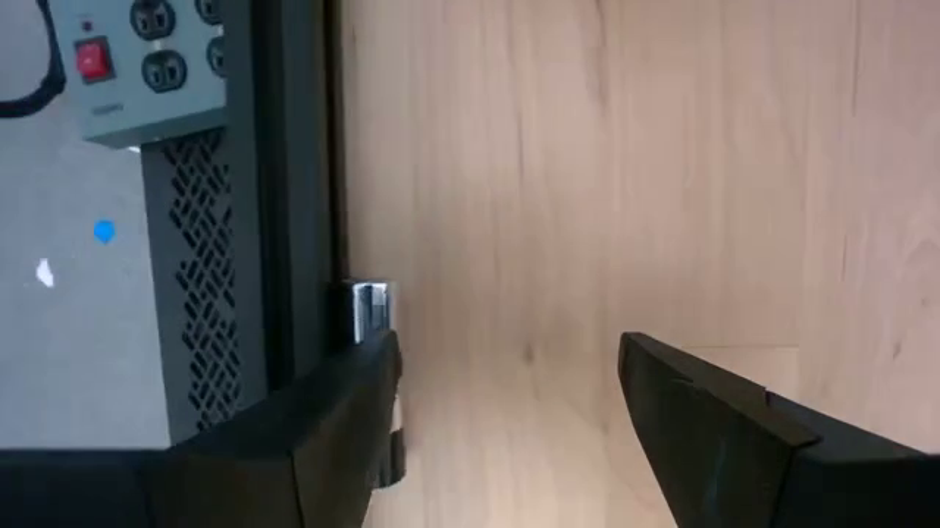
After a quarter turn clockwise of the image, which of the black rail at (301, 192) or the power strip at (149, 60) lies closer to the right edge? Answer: the power strip
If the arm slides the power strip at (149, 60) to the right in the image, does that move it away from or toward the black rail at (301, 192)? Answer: toward
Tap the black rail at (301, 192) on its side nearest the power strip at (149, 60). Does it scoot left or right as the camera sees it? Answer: right
